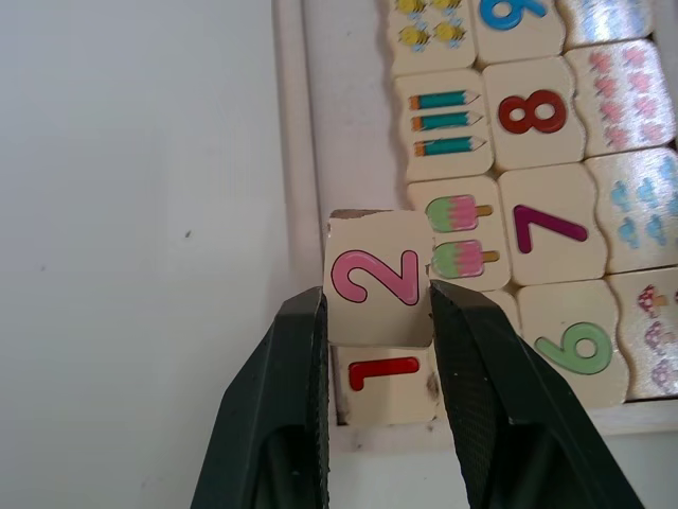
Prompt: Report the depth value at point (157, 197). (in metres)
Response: Approximately 0.142m.

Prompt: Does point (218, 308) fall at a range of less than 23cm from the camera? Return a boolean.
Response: true

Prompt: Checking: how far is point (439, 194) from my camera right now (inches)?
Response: Looks like 5.1in.

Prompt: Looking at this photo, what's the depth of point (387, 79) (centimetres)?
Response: Roughly 13.8cm from the viewpoint.

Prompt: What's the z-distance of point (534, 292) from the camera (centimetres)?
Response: 12.3cm or so.

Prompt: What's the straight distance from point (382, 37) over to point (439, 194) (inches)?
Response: I'd say 2.3in.

